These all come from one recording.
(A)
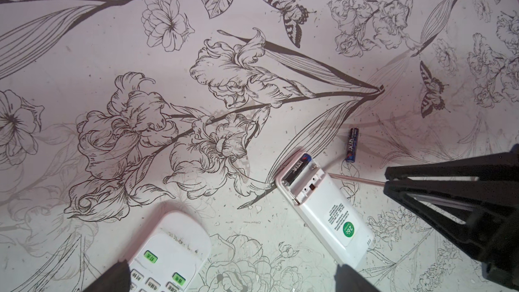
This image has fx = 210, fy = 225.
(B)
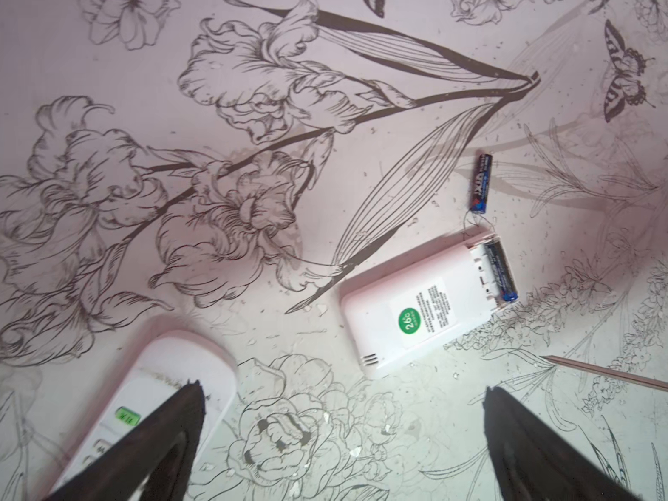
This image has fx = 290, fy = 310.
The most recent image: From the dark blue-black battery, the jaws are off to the left as seen in the photo.
